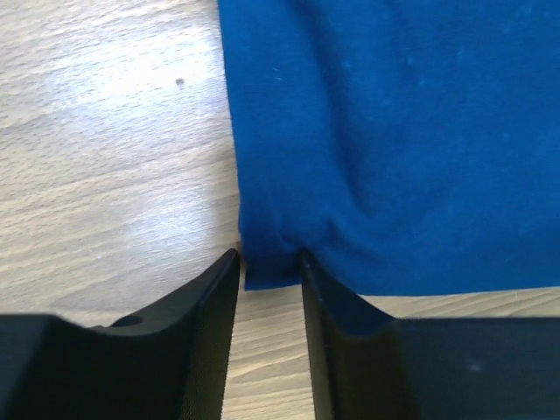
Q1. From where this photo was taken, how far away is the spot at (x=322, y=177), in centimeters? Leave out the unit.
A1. 13.5

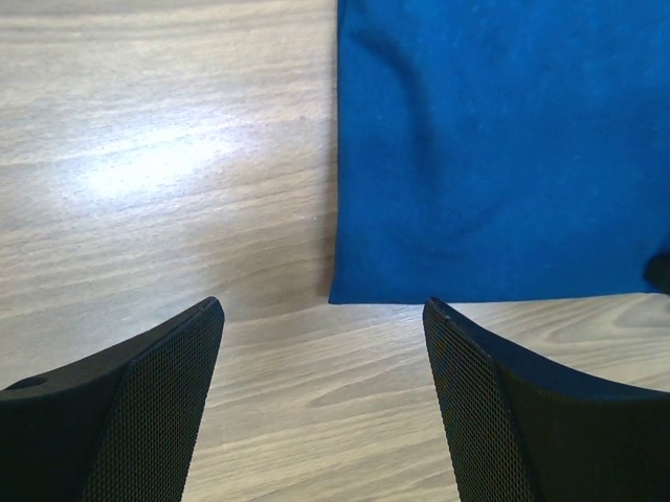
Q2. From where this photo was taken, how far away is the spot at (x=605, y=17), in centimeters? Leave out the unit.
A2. 19.3

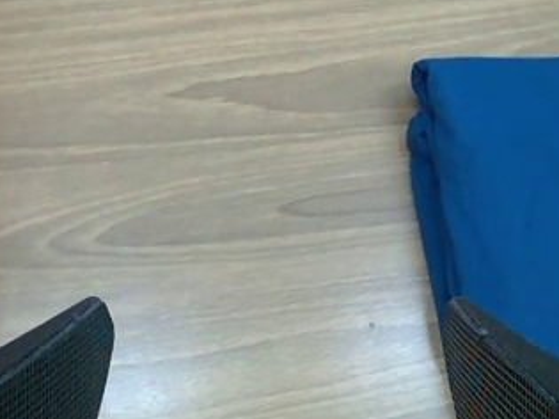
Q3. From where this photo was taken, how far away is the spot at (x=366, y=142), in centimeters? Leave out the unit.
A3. 38.6

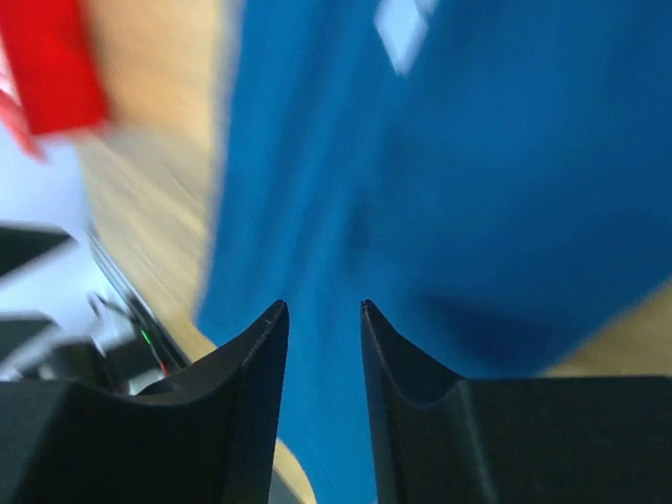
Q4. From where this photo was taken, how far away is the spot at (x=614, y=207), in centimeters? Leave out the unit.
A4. 10.3

